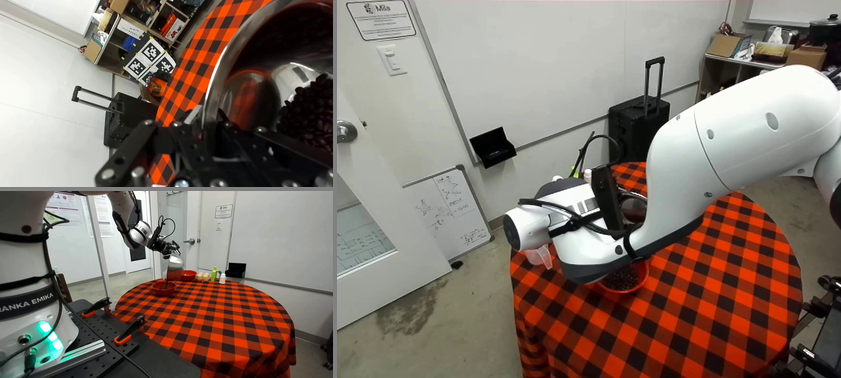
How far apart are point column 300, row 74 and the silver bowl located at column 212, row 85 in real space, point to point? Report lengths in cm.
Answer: 13 cm
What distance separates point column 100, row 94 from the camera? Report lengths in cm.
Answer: 232 cm
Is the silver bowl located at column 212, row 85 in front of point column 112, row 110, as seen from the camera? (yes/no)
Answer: yes
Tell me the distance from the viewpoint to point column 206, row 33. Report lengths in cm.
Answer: 66 cm
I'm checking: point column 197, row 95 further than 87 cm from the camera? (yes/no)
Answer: no
